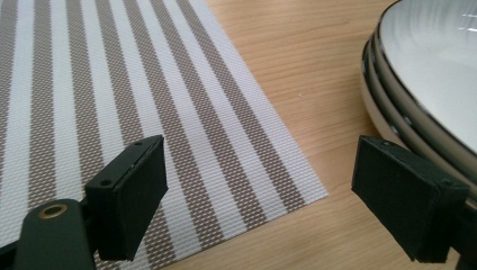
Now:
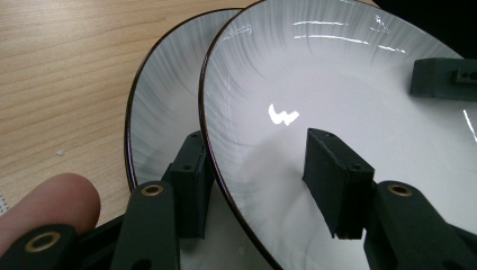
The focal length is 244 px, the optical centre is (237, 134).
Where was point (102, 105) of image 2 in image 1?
[318, 72]
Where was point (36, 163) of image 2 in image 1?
[288, 99]
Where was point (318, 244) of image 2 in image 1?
out of view
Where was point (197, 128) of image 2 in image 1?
hidden
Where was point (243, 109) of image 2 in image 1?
[434, 80]
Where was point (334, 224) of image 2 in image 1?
on the gripper
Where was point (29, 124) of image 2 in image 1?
[280, 77]
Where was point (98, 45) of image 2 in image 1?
[308, 37]
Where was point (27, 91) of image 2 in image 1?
[275, 60]
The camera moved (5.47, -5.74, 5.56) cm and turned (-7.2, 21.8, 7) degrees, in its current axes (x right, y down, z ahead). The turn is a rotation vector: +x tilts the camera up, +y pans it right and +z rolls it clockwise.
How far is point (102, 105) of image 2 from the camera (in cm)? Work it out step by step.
In image 1: (318, 72)
Lens distortion: small
Corrected for the turn = (318, 72) rotated by (7.2, -21.8, -7) degrees = (214, 38)
Disparity in x = 214 - 102 = 112 px
Pixels from centre = 214 - 237 = -23 px
Depth = (focal length * move right - pixels from centre * move ahead) / disparity = (244 * 5.47 - (-23) * 5.56) / 112 = (1334.68 - (-127.88)) / 112 = 1462.56 / 112 = 13.1 cm
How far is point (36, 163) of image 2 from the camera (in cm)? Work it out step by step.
In image 1: (288, 99)
Lens distortion: small
Corrected for the turn = (288, 99) rotated by (7.2, -21.8, -7) degrees = (187, 66)
Disparity in x = 187 - 36 = 151 px
Pixels from centre = 187 - 237 = -50 px
Depth = (focal length * move right - pixels from centre * move ahead) / disparity = (244 * 5.47 - (-50) * 5.56) / 151 = (1334.68 - (-278)) / 151 = 1612.68 / 151 = 10.7 cm
